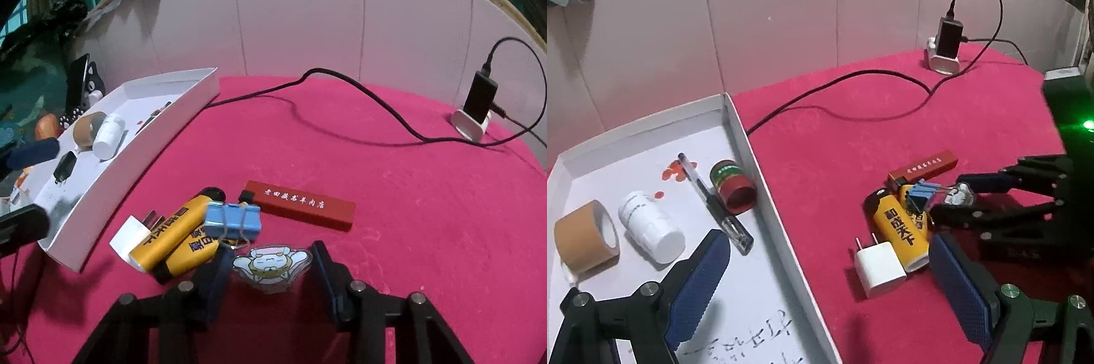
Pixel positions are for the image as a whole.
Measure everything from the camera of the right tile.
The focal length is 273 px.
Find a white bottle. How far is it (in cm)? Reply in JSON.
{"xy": [652, 228], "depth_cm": 16.3}
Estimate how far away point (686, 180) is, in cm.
24.5
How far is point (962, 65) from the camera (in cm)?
47.1
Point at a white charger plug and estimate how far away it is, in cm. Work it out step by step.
Location: (879, 269)
Edges: (856, 271), (896, 254)
Size in pixels = √((896 - 856)² + (271 - 254)²) = 43 px
Real size ≈ 2.8 cm
Depth = focal length · real size / size in pixels = 273 · 2.8 / 43 = 17.8 cm
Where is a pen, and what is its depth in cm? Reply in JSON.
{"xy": [714, 202], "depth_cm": 21.5}
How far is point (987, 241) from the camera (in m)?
0.14
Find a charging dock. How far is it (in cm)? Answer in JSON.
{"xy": [947, 53], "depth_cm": 41.7}
